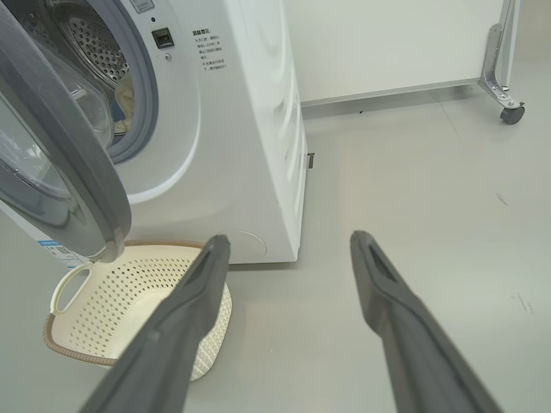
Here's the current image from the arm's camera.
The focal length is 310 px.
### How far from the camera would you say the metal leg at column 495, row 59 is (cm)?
92 centimetres.

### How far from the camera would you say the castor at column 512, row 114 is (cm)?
85 centimetres.

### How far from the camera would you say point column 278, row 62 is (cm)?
57 centimetres.

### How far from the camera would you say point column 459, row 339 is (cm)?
48 centimetres.

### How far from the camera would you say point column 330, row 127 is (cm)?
106 centimetres.

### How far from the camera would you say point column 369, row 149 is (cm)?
92 centimetres.

